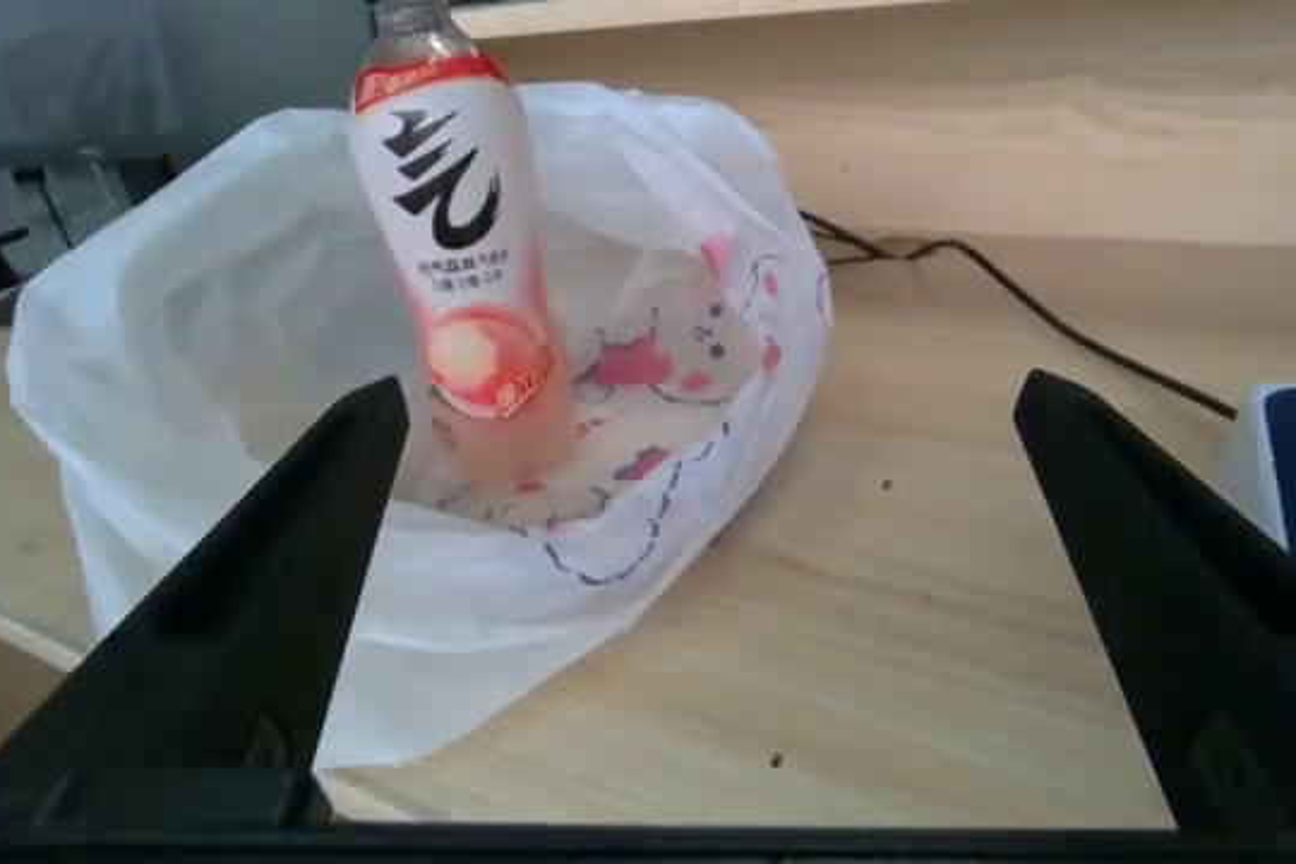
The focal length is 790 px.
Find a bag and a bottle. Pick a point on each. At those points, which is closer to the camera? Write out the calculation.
Bag: pixel (217, 315), depth ≈ 33.0 cm
Bottle: pixel (440, 123), depth ≈ 27.2 cm
Compare the depths: 27.2 < 33.0
Closer to the camera: bottle
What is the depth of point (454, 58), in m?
0.274
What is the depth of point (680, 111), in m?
0.385
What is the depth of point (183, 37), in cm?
56.5
